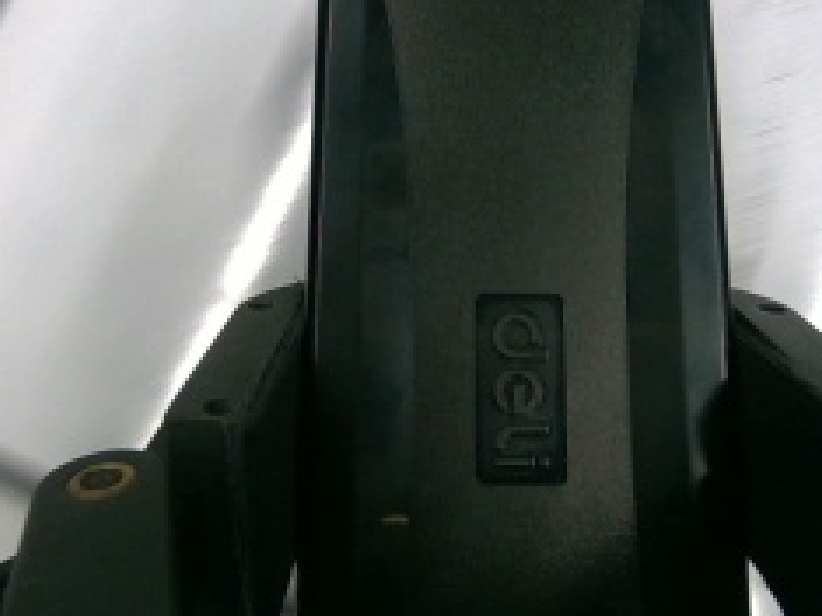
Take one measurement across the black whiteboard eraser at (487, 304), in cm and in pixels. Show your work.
Actual span ≈ 4.3 cm
Endpoints: (313, 306), (725, 303)
Span in the image = √((725 - 313)² + (306 - 303)²) = 412 px
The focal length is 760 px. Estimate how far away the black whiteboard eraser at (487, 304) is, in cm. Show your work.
Distance from the camera = focal length · actual span / span in the image = 760 · 4.3 / 412 = 7.9 cm
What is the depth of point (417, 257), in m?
0.080
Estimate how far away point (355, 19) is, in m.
0.084
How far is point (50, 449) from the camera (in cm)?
12.2
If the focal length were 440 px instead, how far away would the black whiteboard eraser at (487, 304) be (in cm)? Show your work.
Distance from the camera = focal length · actual span / span in the image = 440 · 4.3 / 412 = 4.6 cm
